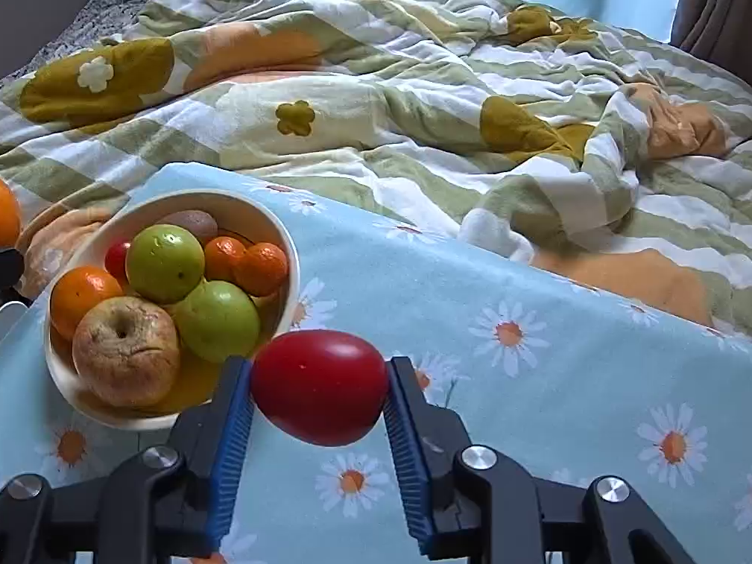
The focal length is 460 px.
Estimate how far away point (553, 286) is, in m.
0.307
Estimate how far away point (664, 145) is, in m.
0.597
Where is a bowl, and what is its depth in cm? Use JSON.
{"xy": [244, 220], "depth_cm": 35.5}
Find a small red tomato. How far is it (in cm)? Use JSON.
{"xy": [319, 385], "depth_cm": 10.3}
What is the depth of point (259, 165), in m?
0.725
